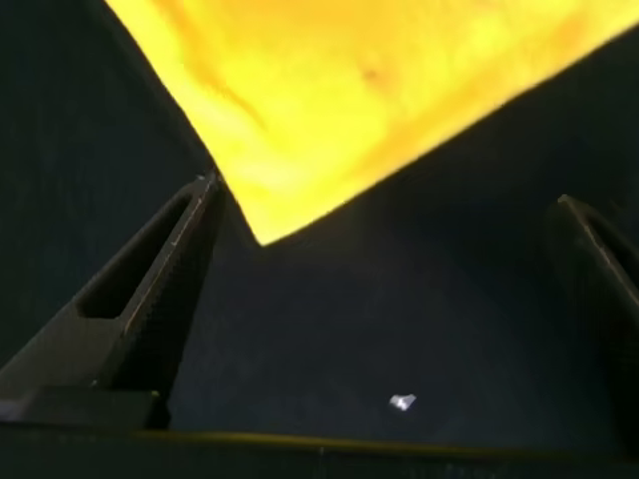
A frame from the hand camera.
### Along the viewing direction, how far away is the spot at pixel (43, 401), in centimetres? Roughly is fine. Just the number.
6

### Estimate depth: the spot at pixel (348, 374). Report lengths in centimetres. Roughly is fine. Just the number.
27

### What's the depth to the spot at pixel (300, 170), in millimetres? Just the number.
249

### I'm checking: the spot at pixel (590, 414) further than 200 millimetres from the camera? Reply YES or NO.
YES

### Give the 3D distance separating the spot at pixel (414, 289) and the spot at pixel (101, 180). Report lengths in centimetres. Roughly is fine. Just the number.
20

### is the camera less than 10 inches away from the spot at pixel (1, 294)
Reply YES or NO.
NO

